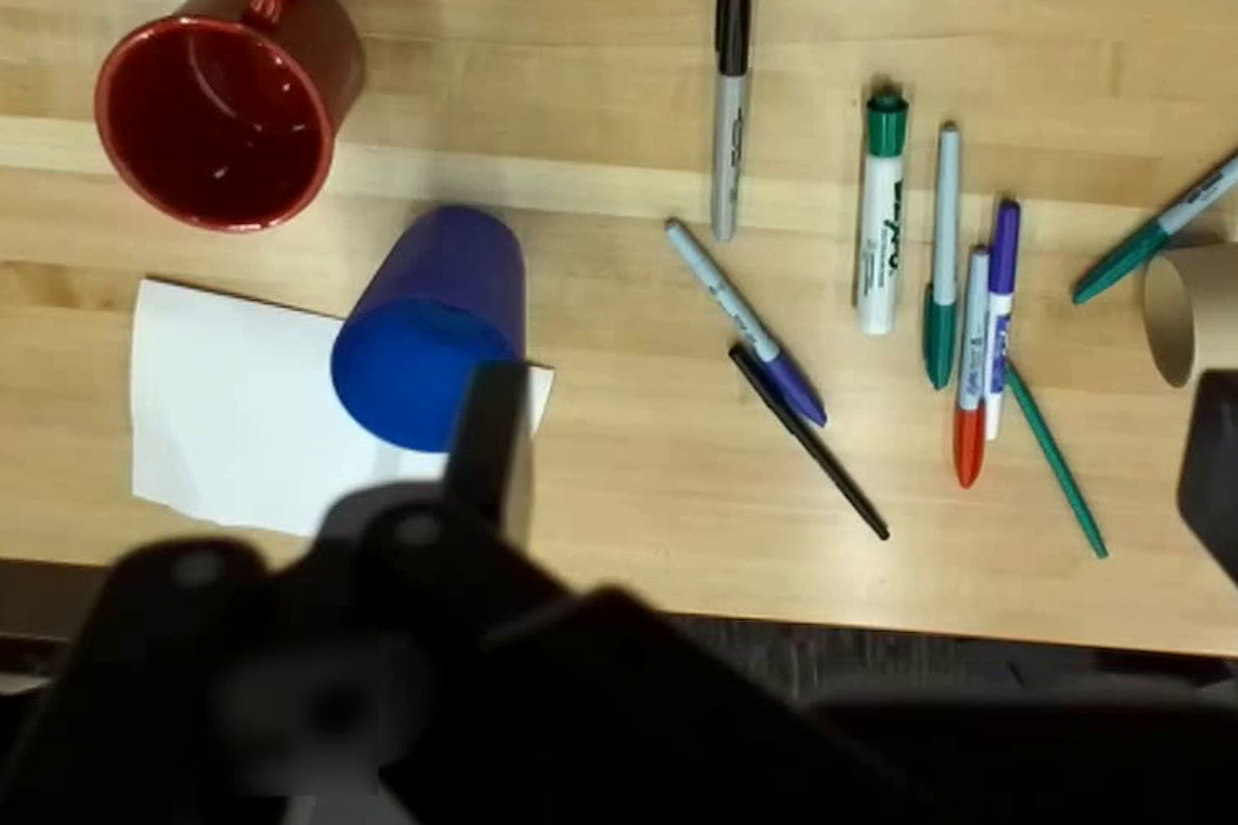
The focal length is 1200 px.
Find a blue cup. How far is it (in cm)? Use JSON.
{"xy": [436, 320], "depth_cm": 53.0}
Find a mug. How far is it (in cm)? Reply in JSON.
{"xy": [231, 79], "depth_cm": 52.7}
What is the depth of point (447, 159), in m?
0.553
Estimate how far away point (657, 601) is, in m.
0.680
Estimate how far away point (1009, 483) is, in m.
0.632
